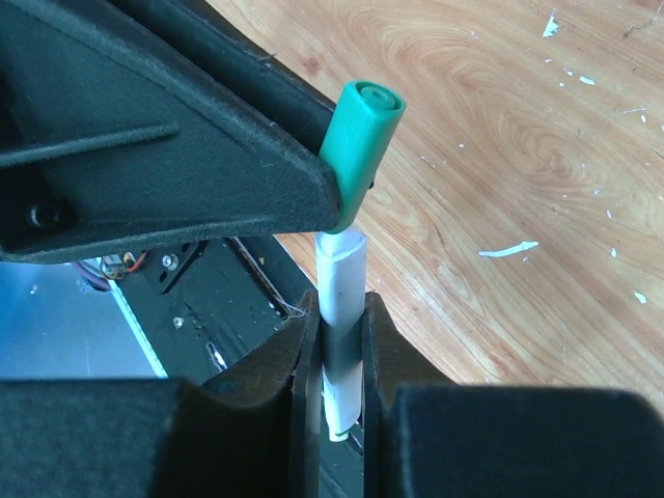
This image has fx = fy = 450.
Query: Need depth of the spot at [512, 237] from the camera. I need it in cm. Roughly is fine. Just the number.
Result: 26
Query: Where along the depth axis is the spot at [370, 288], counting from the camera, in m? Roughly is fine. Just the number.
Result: 0.30
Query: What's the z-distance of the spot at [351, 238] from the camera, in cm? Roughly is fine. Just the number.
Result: 10
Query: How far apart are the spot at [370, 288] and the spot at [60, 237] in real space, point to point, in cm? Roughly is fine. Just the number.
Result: 21
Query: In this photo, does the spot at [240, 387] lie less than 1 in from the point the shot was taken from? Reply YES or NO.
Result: NO
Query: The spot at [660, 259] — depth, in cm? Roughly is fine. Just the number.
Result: 22
